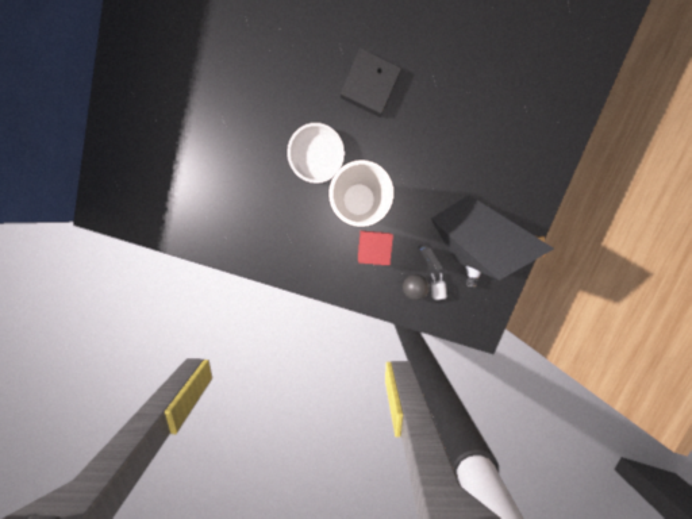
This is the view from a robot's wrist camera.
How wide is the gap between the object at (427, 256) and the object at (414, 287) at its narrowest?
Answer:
0.021 m
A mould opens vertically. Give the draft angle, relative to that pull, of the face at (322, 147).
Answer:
90°
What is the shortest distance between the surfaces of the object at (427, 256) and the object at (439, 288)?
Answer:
0.014 m
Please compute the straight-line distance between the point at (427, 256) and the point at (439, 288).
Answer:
0.069 m
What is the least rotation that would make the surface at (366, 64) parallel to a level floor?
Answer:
0°
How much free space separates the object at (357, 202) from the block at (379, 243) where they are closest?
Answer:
0.018 m
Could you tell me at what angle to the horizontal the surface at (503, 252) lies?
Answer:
58°
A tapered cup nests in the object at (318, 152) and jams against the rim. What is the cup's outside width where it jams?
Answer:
0.081 m
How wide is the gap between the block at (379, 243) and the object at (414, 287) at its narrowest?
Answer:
0.043 m
